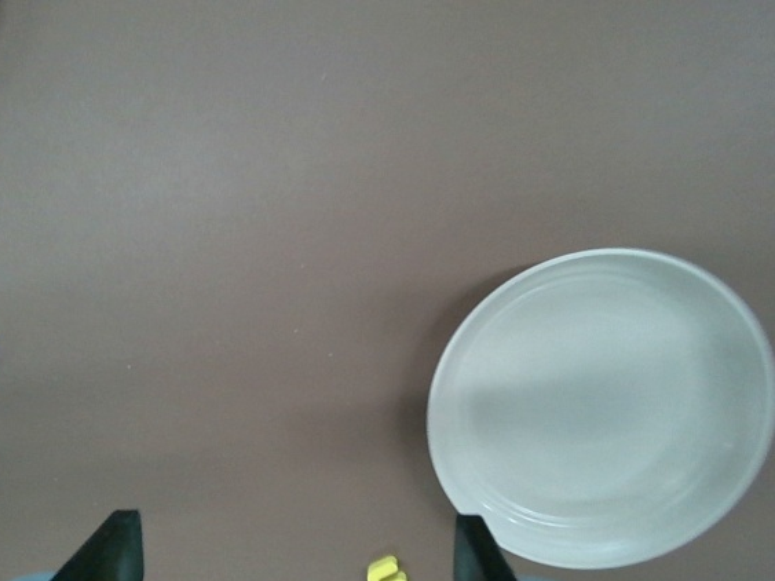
Would the gripper still be short of the beige plate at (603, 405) after advancing 270 mm in the direction it points? Answer in JSON.
=> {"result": false}
What side-to-side motion aligns the claw with the beige plate in mm? A rough figure will do. Answer in JSON. Count left as positive.
=> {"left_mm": -178}
